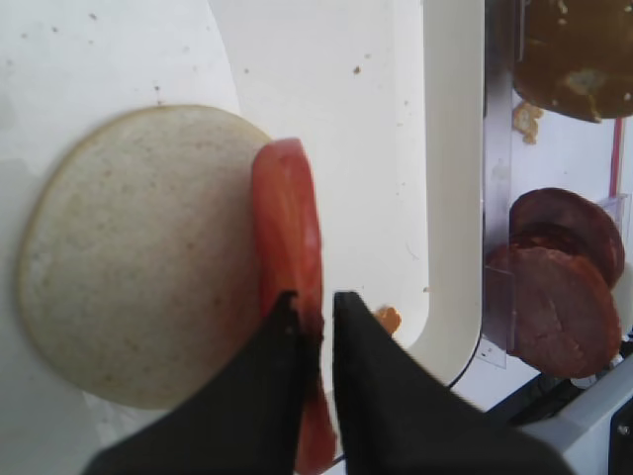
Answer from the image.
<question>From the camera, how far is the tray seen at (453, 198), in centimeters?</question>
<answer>I'd estimate 21.8 cm.</answer>
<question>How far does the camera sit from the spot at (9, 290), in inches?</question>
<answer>5.2 in, roughly.</answer>
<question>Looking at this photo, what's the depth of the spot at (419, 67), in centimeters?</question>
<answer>It's 20.8 cm away.</answer>
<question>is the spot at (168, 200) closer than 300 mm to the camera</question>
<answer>Yes</answer>
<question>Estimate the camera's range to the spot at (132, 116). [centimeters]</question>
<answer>Looks like 13.6 cm.</answer>
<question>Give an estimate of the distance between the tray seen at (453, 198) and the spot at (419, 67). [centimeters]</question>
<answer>They're about 5.9 cm apart.</answer>
